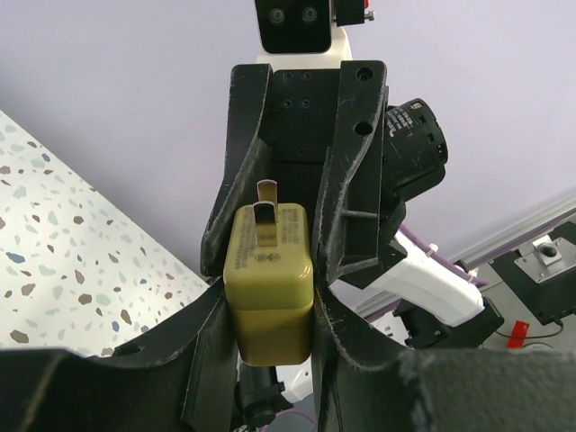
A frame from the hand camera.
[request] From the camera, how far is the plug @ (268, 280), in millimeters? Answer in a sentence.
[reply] From where the picture was taken, the plug @ (268, 280) is about 101 mm away.
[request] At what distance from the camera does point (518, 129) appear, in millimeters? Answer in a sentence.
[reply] The z-distance from the camera to point (518, 129) is 639 mm.
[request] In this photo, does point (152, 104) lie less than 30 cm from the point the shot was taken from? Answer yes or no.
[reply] No.
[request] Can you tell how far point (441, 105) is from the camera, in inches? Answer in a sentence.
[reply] Along the camera's viewing axis, point (441, 105) is 23.9 in out.
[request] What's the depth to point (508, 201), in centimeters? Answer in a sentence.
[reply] Relative to the camera, point (508, 201) sits at a depth of 72.2 cm.
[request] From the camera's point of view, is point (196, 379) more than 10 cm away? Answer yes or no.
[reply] No.
